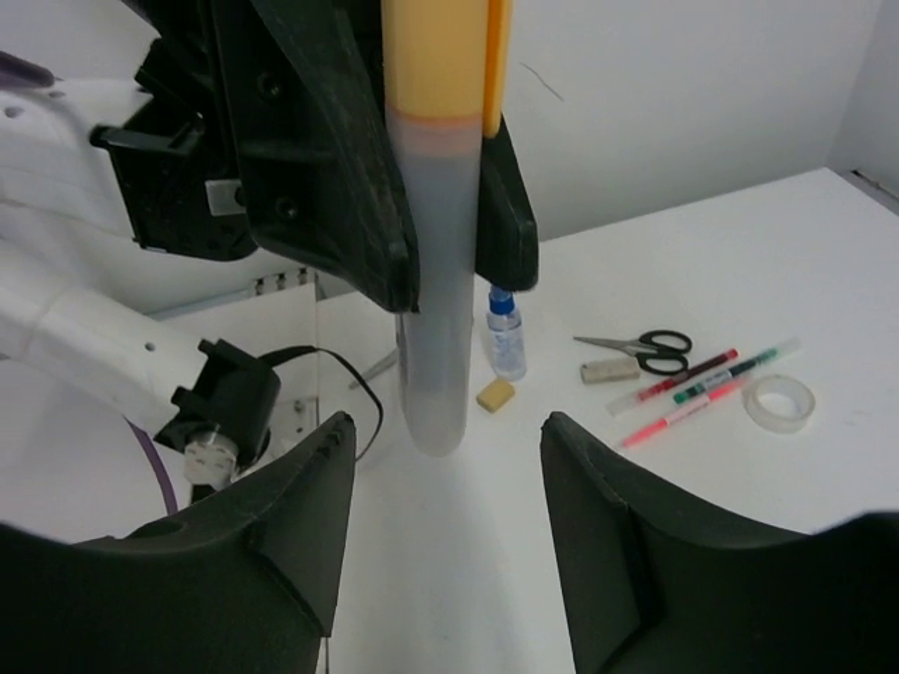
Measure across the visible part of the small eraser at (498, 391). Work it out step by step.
Actual span ≈ 3.6 cm
Endpoints: (483, 407), (508, 382)
Apparent span = sqrt((508 - 483)^2 + (407 - 382)^2) = 35 px
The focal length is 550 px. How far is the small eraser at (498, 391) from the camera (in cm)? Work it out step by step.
Depth = focal length * actual span / apparent span = 550 * 3.6 / 35 = 56.6 cm
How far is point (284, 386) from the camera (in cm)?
59.2
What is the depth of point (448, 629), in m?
0.406
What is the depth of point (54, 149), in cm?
23.7
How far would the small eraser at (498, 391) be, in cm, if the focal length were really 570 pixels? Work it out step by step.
Depth = focal length * actual span / apparent span = 570 * 3.6 / 35 = 58.6 cm
